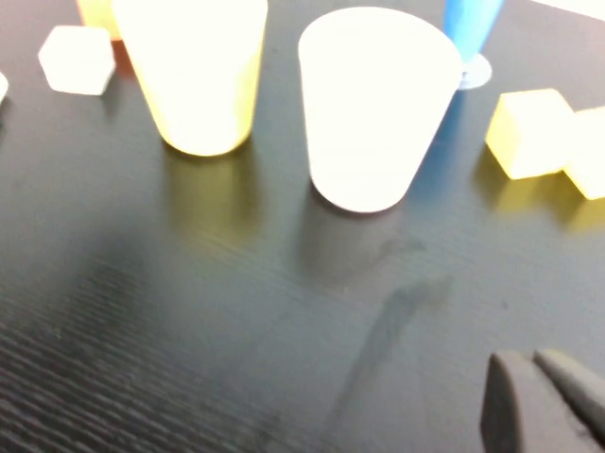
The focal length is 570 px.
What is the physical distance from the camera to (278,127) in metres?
0.37

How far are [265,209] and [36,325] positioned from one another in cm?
13.2

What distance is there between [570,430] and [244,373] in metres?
0.20

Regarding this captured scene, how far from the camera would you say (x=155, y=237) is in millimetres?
312

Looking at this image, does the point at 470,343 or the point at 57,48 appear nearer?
the point at 470,343

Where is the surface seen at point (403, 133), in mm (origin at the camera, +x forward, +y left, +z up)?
(268, -51, 47)

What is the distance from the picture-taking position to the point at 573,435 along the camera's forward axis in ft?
0.27

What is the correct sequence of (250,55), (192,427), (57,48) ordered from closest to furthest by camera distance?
(192,427) → (250,55) → (57,48)

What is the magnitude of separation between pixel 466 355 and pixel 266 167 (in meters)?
0.16

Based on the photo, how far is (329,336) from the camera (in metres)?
0.28

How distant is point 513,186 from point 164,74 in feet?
0.70

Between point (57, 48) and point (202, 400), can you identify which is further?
point (57, 48)

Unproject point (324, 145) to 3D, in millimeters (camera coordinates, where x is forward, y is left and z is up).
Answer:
(294, -15, 45)

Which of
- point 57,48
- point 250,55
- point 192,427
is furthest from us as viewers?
point 57,48

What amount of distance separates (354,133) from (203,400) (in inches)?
5.61

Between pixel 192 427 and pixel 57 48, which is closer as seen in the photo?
pixel 192 427

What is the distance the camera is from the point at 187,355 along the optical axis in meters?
0.27

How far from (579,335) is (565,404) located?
9.03 inches

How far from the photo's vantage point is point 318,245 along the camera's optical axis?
314 mm

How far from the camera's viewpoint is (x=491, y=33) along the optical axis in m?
0.44

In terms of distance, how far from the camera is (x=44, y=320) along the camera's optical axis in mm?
280

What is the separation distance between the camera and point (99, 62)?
0.37 meters

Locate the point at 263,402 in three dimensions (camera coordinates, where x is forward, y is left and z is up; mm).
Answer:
(263, 15, -78)
